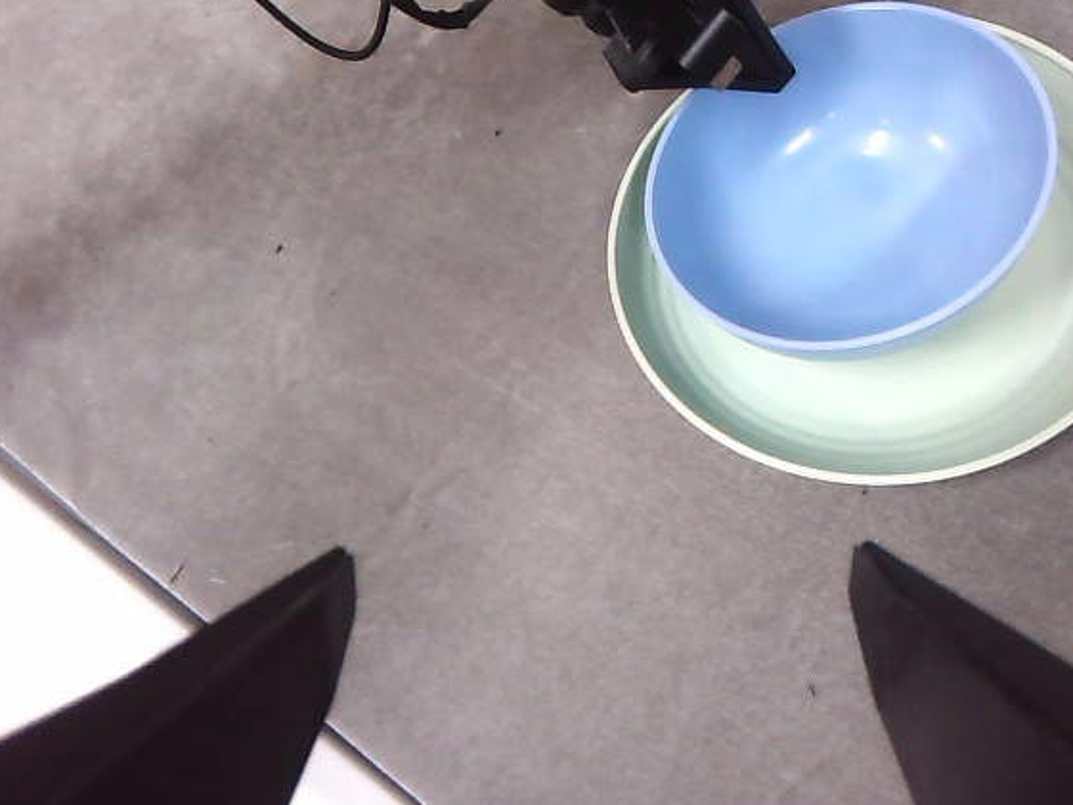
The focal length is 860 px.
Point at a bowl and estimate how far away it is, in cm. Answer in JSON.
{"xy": [854, 171], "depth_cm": 35.2}
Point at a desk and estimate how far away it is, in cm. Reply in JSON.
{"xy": [264, 293], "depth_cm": 41.6}
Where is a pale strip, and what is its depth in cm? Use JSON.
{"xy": [52, 637], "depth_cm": 37.3}
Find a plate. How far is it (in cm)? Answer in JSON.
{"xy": [1008, 391], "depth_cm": 31.1}
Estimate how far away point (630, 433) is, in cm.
34.5
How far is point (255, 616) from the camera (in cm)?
9.9
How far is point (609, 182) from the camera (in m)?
0.39
